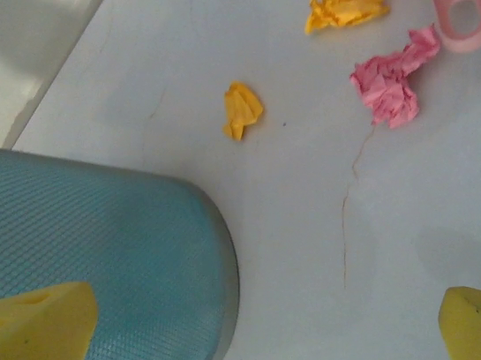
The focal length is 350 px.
Question: If the pink scrap at x=379, y=79 were slid straight up to the top edge of the photo, would it still be in the left half?
Answer: no

Question: A stop to keep the pink scrap at x=379, y=79 from being dragged toward the gripper should go on which side of the pink scrap at x=379, y=79, right or left, in the camera's view?
Answer: left

